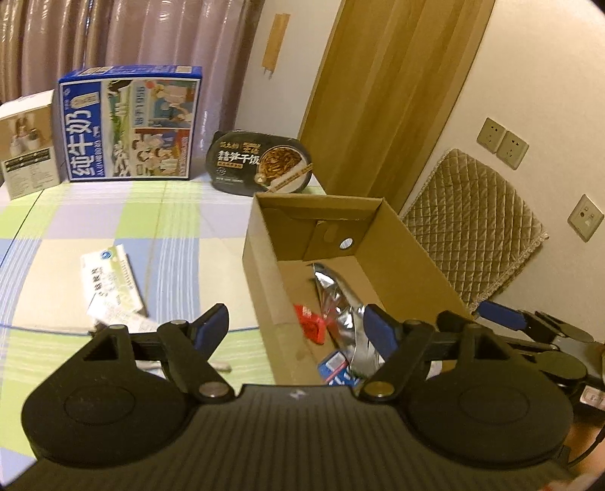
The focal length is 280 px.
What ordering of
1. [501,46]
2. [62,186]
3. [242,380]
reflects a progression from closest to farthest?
[242,380], [62,186], [501,46]

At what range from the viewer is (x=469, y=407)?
0.044 meters

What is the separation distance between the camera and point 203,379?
0.062 m

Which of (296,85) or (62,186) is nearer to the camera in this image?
(62,186)

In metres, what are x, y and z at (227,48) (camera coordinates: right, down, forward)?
(-0.336, -0.909, 1.086)

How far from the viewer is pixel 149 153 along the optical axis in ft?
1.571

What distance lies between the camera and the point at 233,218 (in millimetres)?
508

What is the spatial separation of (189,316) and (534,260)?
82.3 centimetres

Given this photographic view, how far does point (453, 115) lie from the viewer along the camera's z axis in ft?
2.556

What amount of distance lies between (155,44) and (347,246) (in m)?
1.289

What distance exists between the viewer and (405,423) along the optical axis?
0.046 meters

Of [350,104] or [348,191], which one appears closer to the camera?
[350,104]

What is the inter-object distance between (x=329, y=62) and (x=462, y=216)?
56.3 cm

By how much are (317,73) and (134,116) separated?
0.426m

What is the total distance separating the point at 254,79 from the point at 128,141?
2.643 feet

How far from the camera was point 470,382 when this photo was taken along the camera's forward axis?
5.4cm

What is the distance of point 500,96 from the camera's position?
60.4cm

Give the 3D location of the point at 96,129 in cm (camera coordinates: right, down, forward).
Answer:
(-37.6, -20.7, 39.7)

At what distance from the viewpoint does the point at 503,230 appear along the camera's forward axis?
60.7 cm

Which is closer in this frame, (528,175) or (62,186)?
(62,186)

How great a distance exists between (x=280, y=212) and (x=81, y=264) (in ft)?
1.034

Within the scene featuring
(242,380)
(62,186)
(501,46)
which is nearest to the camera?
(242,380)

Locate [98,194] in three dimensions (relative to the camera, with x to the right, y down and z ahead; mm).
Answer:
(-389, -90, 448)
